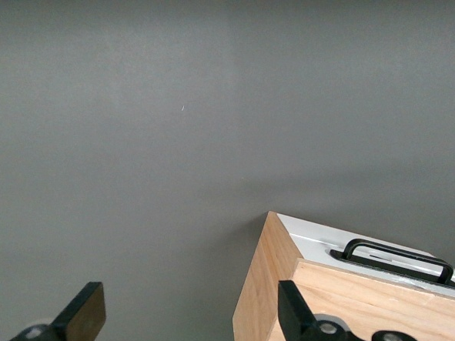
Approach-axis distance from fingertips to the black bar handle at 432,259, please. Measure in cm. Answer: Approx. 27.2 cm.
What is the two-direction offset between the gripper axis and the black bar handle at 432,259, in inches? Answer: 13.4 in to the right / 2.7 in down.
